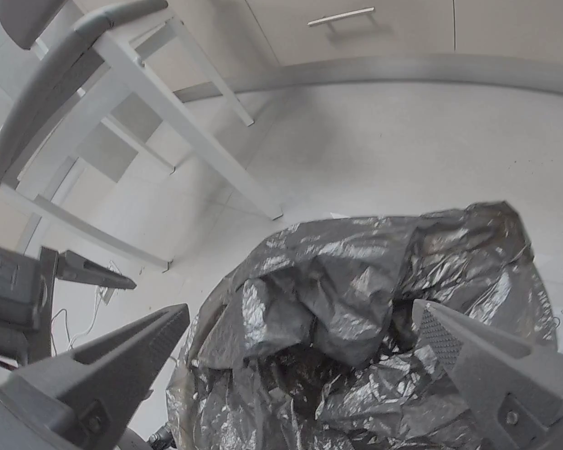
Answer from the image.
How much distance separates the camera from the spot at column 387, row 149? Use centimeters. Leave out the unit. 44.4
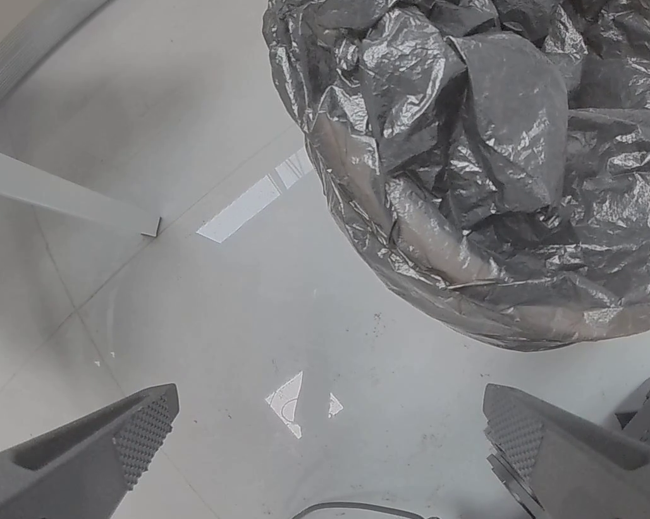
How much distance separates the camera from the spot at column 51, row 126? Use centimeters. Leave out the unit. 37.9
